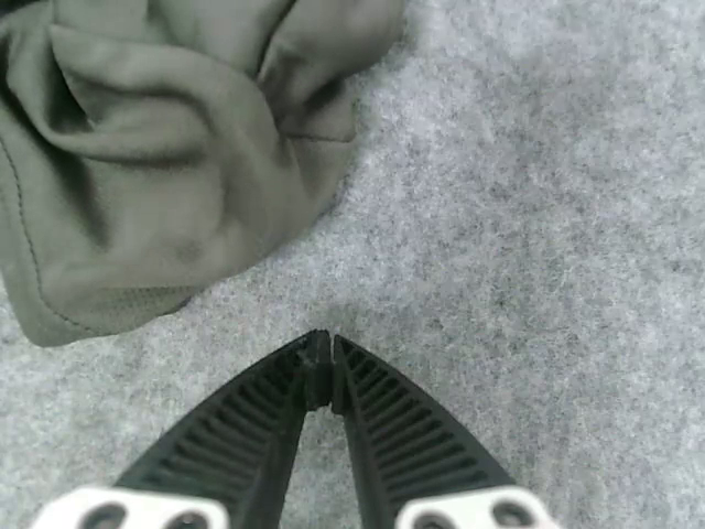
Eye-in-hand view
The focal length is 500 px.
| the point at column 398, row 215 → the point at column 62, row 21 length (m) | 0.094 |
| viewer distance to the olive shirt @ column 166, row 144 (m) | 0.109 |
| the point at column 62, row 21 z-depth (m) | 0.114 |
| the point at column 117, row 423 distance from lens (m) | 0.129 |
